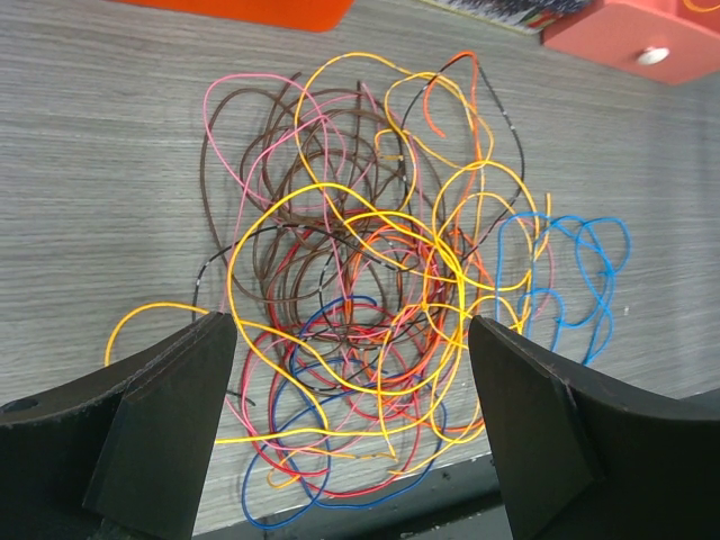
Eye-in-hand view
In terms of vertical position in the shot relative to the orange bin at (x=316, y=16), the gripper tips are further down.
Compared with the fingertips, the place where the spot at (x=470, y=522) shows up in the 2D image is lower.
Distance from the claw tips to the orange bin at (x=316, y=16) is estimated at 20.5 centimetres.
